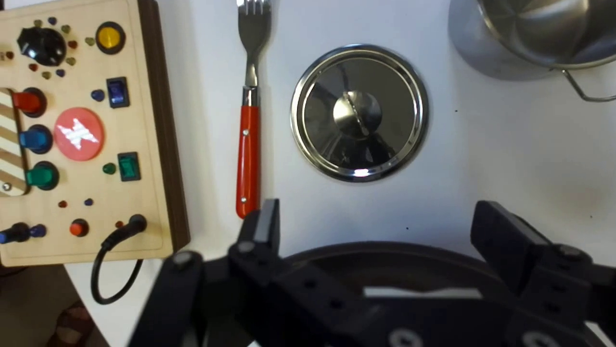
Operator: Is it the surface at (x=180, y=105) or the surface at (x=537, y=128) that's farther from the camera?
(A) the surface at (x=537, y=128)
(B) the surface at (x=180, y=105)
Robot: B
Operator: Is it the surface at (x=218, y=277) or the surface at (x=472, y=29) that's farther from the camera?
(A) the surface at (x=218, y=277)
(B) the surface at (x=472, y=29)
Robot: B
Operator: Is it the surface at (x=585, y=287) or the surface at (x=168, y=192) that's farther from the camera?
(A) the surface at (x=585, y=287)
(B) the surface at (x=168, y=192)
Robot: B
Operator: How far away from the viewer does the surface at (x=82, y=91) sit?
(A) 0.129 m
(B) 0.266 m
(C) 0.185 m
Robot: B
